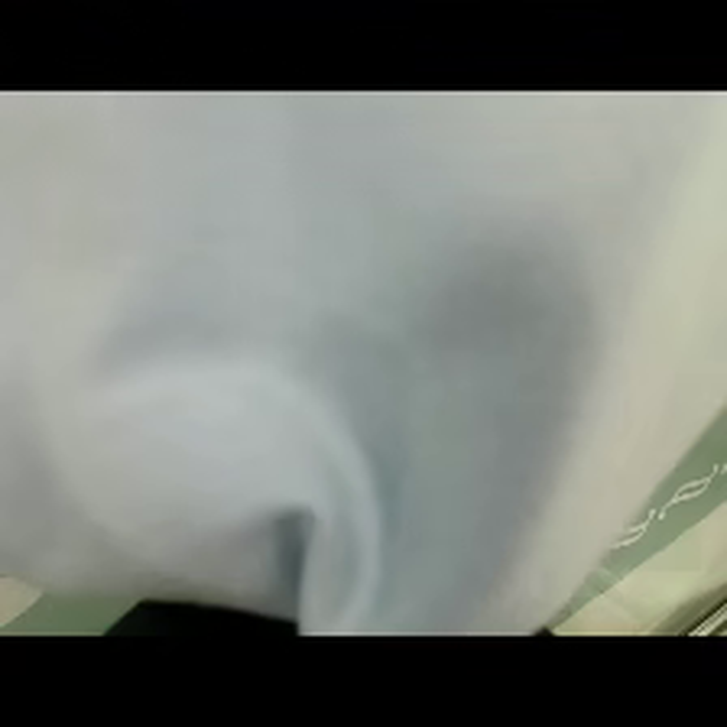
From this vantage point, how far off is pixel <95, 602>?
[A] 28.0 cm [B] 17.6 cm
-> [B]
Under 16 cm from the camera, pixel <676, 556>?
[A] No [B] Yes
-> [A]
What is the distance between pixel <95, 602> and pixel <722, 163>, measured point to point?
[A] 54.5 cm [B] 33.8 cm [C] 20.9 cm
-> [C]
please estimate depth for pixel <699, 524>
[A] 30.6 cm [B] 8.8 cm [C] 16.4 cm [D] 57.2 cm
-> [A]
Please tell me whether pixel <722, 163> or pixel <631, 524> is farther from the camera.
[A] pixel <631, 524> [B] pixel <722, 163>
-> [A]
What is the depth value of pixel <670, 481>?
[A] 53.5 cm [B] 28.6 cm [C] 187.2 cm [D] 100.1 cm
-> [B]
